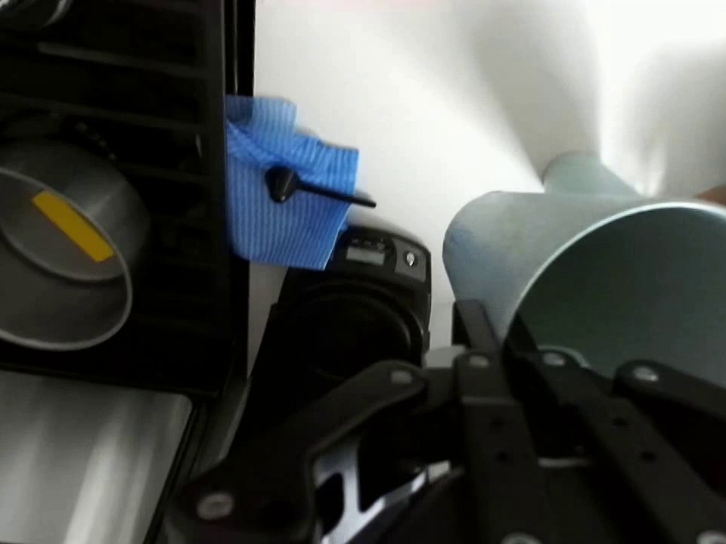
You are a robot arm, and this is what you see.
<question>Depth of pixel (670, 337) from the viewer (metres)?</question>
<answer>0.190 m.</answer>
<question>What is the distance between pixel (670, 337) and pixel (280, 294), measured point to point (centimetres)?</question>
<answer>47.8 cm.</answer>
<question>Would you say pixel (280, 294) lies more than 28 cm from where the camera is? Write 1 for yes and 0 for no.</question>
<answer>1</answer>
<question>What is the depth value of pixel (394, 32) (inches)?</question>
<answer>18.6 in.</answer>
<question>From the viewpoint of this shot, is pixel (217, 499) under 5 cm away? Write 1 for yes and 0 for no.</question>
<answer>0</answer>
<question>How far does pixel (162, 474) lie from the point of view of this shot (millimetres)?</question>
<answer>531 mm.</answer>
